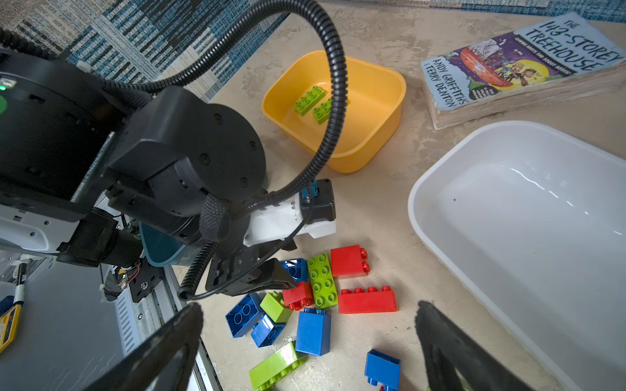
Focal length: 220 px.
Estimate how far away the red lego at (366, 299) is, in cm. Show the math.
True size ≈ 6.4 cm
Edges: (338, 301), (394, 298)
Size in the image = √((394 - 338)² + (301 - 298)²) = 56 px
Depth = focal length × true size / size in the image = 220 × 6.4 / 56 = 25.1 cm
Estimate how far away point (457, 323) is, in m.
0.24
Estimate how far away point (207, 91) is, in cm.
70.0
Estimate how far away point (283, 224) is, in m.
0.21
